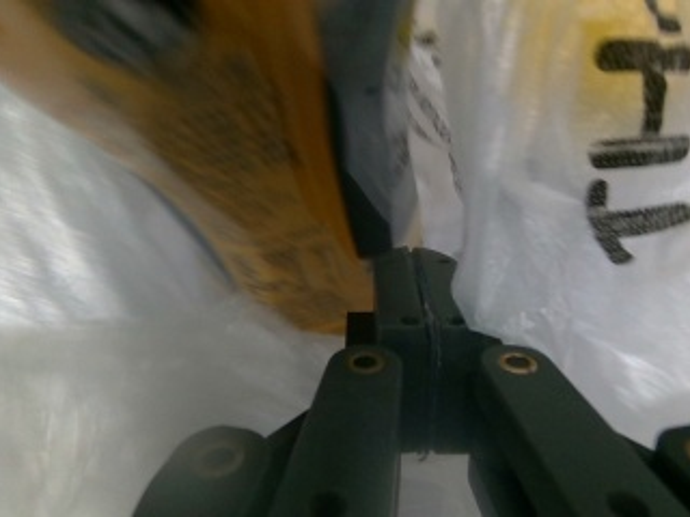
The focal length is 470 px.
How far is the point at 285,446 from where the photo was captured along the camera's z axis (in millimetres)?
61

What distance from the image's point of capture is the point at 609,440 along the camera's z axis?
0.053 meters

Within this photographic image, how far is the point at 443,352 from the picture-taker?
79 millimetres

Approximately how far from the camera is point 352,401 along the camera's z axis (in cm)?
6.2

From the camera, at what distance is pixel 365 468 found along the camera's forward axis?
5.2 centimetres

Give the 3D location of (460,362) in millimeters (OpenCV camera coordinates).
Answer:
(20, 18, 79)

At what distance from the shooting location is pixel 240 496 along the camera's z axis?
0.050 m

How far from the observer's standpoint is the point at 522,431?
0.181 feet

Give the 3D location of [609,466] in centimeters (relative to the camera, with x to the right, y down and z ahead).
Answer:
(2.8, 2.2, 4.8)

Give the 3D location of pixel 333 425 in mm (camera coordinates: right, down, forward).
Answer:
(-1, 21, 58)

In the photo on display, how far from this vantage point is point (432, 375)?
0.259 ft

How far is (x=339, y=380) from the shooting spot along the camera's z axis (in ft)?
0.219
